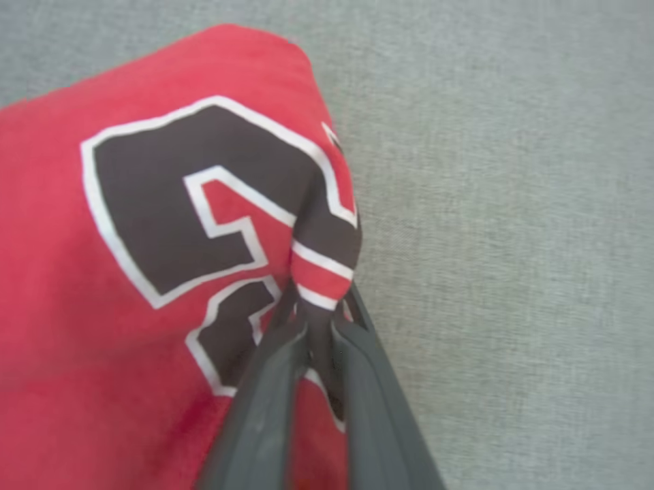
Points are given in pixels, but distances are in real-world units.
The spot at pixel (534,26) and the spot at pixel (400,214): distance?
12 cm

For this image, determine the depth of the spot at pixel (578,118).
16 cm

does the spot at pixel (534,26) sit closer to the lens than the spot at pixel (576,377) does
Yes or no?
no

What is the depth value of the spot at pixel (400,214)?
13 cm

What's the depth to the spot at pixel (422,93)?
15 cm

